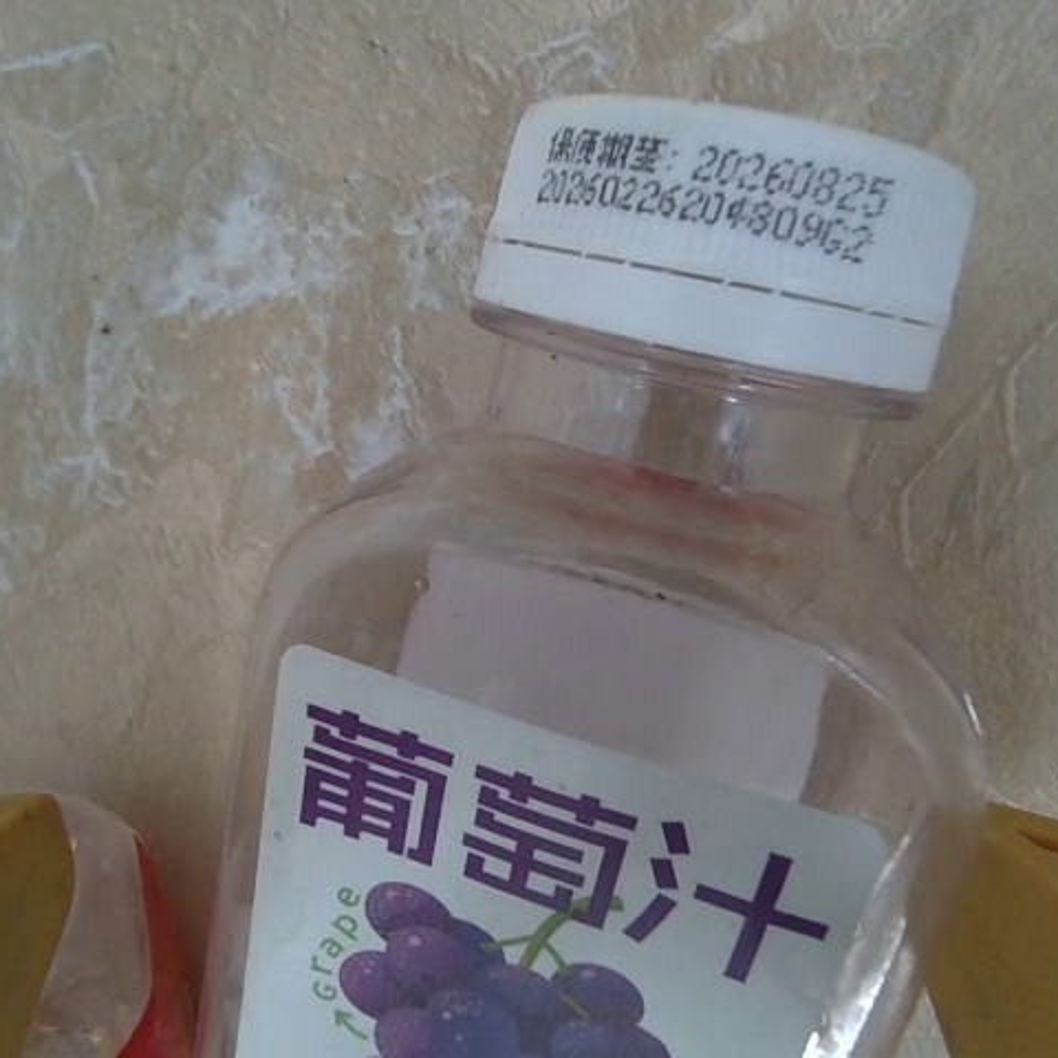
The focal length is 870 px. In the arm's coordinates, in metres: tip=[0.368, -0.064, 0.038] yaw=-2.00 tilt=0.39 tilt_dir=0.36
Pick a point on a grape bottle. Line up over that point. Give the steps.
Grape bottle: at (616, 728)
Going straight down, the gripper lands at: (486, 836)
Error right in the picture ≈ 0.016 m
Error up in the picture ≈ 0.023 m
Picture right, in the arm's axes = (cos(yaw), sin(yaw)) = (cos(-2.00), sin(-2.00)) = (-0.416, -0.909)
Picture up, in the arm's axes = (-sin(yaw), cos(yaw)) = (0.909, -0.416)
Move = error right × picture right + error up × picture up = 0.016 × (-0.416, -0.909) + 0.023 × (0.909, -0.416) = (0.014, -0.024) m
Target = tip + move = (0.368, -0.064) + (0.014, -0.024) = (0.382, -0.088) m
Distance to move = √(0.014² + (-0.024)²) = 0.028 m
Lined up before the move (within 0.02 m)? 0.028 ≥ 0.02, so no
